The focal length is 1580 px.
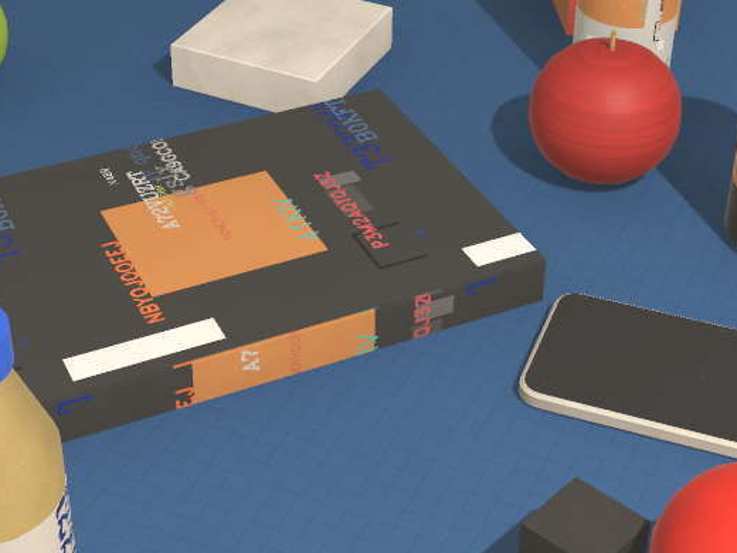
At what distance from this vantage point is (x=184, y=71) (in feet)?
2.857

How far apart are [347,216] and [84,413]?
0.546ft

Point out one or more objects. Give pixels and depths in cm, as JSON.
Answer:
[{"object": "phone", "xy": [720, 390], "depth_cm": 66.8}, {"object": "box", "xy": [281, 46], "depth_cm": 86.4}, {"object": "book", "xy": [226, 258], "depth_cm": 71.2}]

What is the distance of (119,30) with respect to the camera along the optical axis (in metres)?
0.933

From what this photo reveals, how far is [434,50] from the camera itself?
3.013 feet

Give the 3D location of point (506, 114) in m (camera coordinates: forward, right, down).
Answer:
(0.862, 0.075, -0.088)

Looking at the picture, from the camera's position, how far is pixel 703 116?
0.862 meters

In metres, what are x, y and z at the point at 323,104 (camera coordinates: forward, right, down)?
(0.823, -0.023, -0.090)

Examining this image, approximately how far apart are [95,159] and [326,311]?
16.6 centimetres

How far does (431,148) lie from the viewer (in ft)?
2.592

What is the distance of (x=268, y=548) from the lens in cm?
60.3

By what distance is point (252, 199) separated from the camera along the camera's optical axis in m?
0.751

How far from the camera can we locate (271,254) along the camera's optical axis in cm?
71.6

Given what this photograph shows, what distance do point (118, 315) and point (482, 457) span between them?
6.57 inches
